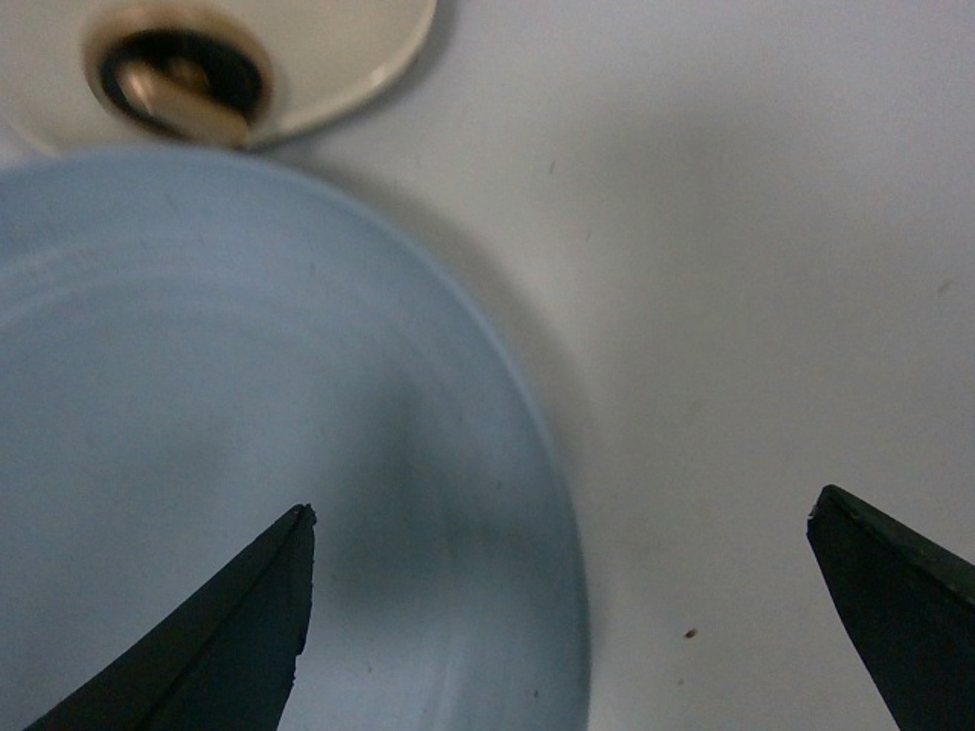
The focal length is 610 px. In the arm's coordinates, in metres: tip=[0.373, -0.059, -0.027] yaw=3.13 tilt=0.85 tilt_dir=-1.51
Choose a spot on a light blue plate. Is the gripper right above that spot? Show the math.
Light blue plate: at (232, 349)
Going straight down, the gripper lands at: (535, 522)
Error right in the image ≈ -0.080 m
Error up in the image ≈ 0.044 m
Image right, in the arm's axes = (cos(yaw), sin(yaw)) = (cos(3.13), sin(3.13)) = (-1.000, 0.012)
Image up, in the arm's axes = (-sin(yaw), cos(yaw)) = (-0.012, -1.000)
Move = error right * image right + error up * image up = -0.080 * (-1.000, 0.012) + 0.044 * (-0.012, -1.000) = (0.079, -0.045) m
New position = tip + move = (0.373, -0.059) + (0.079, -0.045) = (0.452, -0.104) m
Length of the move = sqrt(0.079^2 + (-0.045)^2) = 0.091 m
Lined up (within 0.02 m)? 0.091 >= 0.02, so no
